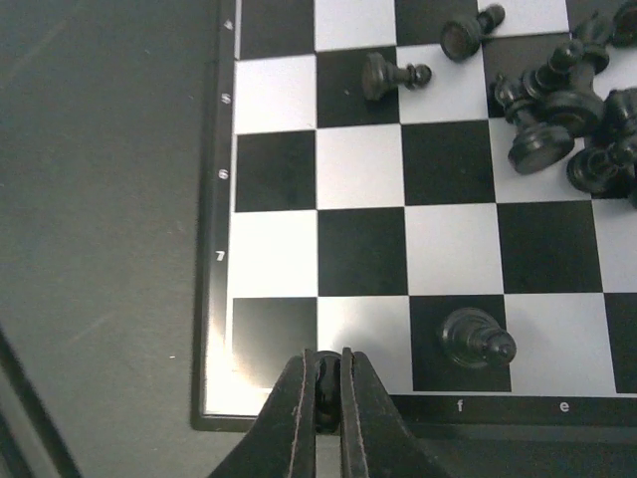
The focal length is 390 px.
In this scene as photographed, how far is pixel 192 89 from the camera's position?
0.17m

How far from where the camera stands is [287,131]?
0.491ft

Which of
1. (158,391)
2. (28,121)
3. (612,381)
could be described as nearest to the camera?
(612,381)

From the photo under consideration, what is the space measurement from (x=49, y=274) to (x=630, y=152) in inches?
8.57

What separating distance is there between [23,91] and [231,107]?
0.11m

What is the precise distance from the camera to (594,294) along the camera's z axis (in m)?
0.13

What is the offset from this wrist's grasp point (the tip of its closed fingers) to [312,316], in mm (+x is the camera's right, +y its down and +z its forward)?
(-4, -7, 42)

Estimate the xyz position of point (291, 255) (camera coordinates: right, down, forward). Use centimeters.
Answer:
(-0.8, 0.6, 14.2)

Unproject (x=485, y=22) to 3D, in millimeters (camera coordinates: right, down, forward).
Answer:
(62, -79, 139)

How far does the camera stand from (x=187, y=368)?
15.3cm

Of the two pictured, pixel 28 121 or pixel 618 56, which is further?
pixel 28 121

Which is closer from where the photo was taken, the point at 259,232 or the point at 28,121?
the point at 259,232

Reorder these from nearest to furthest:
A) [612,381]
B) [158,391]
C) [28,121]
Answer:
[612,381] < [158,391] < [28,121]

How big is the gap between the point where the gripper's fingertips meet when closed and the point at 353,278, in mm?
48

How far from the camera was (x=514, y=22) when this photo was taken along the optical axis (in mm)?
145

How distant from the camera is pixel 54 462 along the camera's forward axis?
0.503 feet

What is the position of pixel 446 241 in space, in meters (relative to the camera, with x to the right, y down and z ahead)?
(0.046, 0.000, 0.135)

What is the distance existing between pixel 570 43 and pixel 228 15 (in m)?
0.13

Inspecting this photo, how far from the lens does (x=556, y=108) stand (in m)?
0.12

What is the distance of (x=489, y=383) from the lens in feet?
0.41

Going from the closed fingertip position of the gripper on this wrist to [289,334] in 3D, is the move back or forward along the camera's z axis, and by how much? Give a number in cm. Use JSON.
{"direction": "forward", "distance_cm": 4.2}

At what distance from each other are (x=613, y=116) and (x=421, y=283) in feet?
0.28

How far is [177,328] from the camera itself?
0.16 m

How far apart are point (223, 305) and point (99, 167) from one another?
90 mm

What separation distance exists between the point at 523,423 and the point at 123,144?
18.9 centimetres

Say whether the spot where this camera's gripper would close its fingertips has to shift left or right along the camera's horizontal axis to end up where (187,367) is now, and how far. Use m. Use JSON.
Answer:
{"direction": "left", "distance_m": 0.053}
